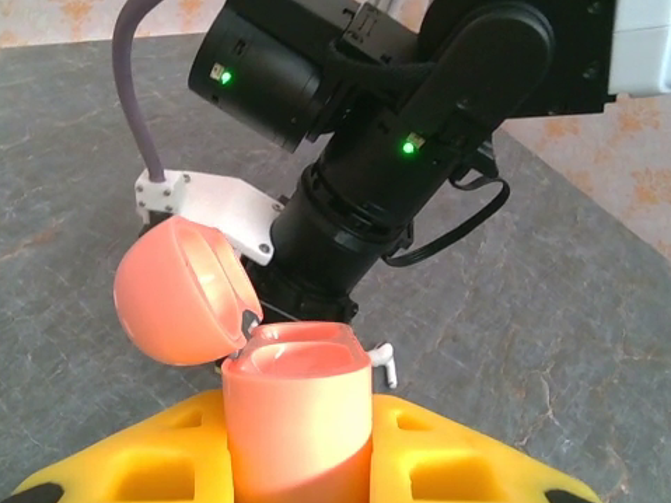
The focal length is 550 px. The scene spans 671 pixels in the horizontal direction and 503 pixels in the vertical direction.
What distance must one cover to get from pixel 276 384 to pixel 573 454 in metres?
0.419

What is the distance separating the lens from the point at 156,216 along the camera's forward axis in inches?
10.61

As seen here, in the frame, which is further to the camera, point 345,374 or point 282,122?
point 282,122

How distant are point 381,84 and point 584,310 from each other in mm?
413

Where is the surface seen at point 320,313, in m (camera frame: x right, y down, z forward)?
(-0.008, 0.031, 0.286)

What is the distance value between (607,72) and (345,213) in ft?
0.399

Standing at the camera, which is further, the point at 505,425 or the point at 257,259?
the point at 505,425

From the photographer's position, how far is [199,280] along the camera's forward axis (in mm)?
71

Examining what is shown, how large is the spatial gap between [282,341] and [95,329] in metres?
0.307

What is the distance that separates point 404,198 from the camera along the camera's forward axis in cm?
25.3

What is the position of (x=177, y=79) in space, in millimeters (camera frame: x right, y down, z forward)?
(-171, -186, 574)

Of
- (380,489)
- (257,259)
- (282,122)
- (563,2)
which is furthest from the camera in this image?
(257,259)

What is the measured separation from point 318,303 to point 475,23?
0.156 meters

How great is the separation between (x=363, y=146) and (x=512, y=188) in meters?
0.454

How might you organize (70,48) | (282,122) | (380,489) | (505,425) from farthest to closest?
1. (70,48)
2. (505,425)
3. (282,122)
4. (380,489)

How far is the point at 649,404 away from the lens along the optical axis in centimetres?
48.9

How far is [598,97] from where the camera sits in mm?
200

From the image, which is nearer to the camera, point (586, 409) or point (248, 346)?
point (248, 346)

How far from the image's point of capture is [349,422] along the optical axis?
0.238ft

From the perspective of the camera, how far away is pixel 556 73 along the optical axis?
0.648 ft

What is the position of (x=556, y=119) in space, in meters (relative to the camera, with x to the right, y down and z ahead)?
(0.299, -0.179, 0.759)

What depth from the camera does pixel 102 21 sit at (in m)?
0.589

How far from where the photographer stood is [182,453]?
7.3 cm
